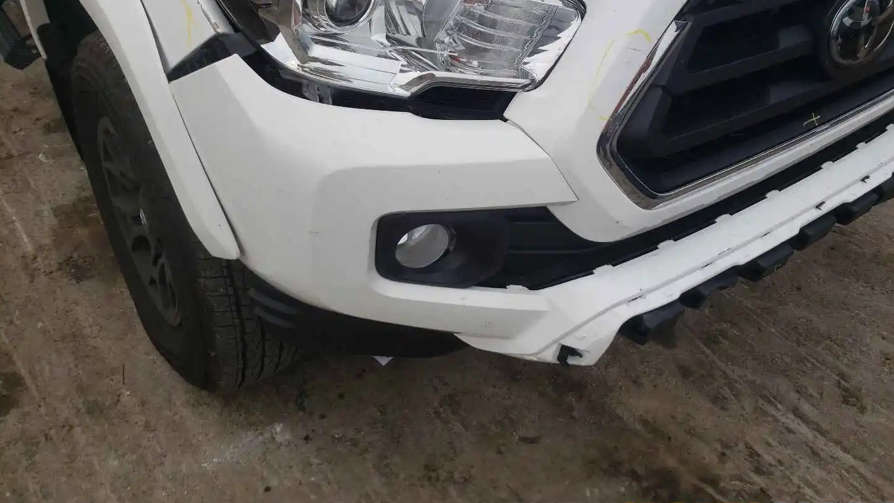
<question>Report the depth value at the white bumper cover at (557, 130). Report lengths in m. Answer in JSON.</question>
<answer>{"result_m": 1.379}</answer>
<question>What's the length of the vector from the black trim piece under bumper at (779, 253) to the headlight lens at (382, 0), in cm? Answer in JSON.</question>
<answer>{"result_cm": 87.3}</answer>
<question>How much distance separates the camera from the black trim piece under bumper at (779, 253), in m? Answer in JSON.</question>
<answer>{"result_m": 1.716}</answer>
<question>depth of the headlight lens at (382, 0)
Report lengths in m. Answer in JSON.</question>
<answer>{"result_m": 1.330}</answer>
